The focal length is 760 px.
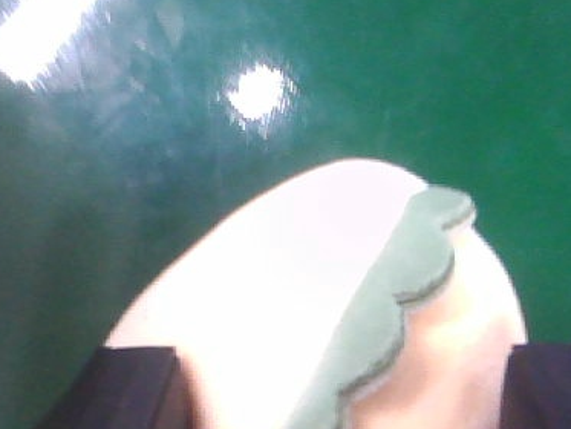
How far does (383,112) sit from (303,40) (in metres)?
0.030

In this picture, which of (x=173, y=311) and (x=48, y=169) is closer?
(x=173, y=311)

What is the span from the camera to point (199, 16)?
0.679 ft

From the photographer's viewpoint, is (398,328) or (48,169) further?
(48,169)

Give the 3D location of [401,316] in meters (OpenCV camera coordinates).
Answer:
(0.017, 0.015, 0.113)

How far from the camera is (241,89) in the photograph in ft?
0.657

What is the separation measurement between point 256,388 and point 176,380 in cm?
1.2

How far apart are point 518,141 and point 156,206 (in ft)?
0.306

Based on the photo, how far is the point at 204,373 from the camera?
4.59 inches

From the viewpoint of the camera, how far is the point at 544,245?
18.3cm

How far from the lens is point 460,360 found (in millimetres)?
117

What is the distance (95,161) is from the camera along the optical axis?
0.201 meters

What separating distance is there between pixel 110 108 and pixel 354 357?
119 millimetres

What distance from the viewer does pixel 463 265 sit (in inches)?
4.96

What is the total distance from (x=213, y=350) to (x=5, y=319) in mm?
97

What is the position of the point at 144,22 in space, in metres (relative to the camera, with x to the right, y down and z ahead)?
(-0.038, -0.052, 0.208)

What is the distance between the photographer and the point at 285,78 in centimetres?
20.0

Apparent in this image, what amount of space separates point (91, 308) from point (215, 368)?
0.085 metres

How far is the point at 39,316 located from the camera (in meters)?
0.193

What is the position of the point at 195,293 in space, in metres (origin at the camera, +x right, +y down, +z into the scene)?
(-0.015, 0.013, 0.125)

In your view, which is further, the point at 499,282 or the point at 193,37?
the point at 193,37
